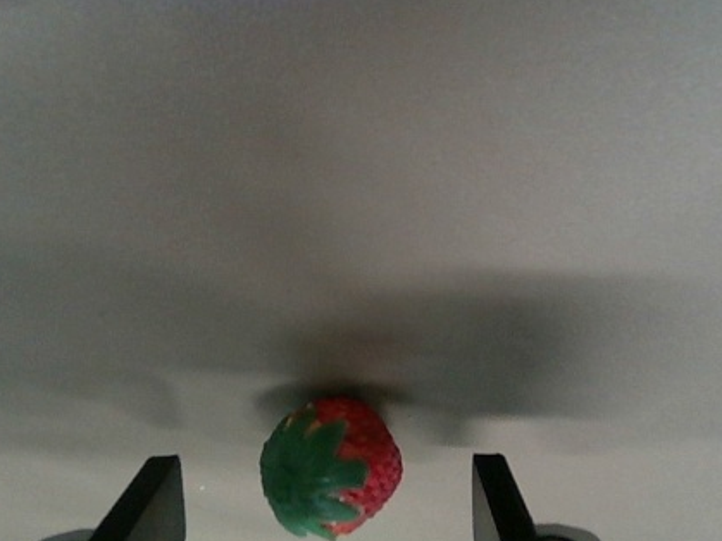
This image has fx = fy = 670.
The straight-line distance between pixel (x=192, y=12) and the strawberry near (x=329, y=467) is 10.0 centimetres.
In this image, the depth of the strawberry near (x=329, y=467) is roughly 15.2 centimetres.
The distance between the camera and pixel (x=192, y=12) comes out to 10.5 centimetres.
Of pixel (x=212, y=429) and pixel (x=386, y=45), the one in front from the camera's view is pixel (x=386, y=45).
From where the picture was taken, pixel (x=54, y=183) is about 13.2 centimetres away.
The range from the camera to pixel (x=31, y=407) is 18.7 centimetres.
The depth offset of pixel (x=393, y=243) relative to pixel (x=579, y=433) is -3.7 centimetres.
